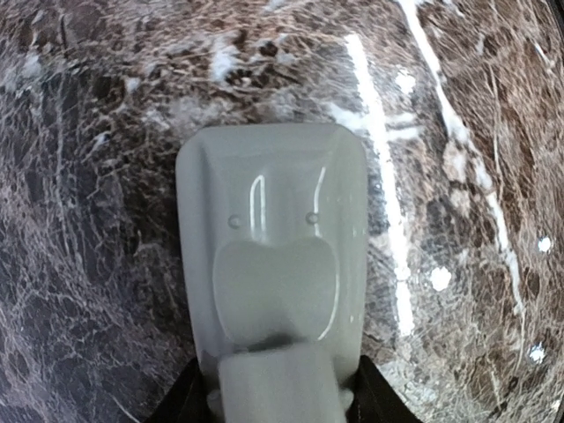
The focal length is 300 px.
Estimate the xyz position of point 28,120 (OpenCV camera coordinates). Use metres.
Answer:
(-0.094, -0.035, 0.085)

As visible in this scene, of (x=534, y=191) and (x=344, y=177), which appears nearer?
(x=344, y=177)

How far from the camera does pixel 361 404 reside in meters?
0.074

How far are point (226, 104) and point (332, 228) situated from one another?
4.9cm

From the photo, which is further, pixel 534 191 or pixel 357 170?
pixel 534 191

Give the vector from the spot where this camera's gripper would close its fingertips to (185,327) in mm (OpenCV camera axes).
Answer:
(-32, -16, 1)

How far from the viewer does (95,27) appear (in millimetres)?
83

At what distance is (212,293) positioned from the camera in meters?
0.071

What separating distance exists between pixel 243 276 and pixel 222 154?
0.029m

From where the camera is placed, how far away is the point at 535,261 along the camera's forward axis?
9.6cm

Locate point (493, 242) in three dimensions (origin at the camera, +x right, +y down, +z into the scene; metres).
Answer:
(0.084, 0.012, 0.095)

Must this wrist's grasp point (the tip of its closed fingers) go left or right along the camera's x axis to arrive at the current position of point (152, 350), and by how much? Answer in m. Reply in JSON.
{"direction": "left", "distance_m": 0.046}

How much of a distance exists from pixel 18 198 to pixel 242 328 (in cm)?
9.8

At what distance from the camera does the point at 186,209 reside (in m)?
0.072

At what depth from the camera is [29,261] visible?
0.090 m

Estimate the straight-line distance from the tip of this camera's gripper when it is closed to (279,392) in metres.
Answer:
0.032

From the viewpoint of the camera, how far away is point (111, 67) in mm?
85

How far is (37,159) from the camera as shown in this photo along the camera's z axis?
8.6 cm

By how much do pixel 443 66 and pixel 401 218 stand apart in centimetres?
5.8

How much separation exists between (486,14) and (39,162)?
186mm

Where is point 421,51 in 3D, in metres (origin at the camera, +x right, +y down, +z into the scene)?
(0.052, -0.056, 0.087)

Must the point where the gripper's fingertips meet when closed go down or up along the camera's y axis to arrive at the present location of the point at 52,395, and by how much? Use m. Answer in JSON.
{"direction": "down", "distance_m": 0.031}

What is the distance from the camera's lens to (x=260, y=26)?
85mm

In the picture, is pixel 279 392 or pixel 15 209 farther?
pixel 15 209

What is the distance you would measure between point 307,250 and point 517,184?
9.4 cm
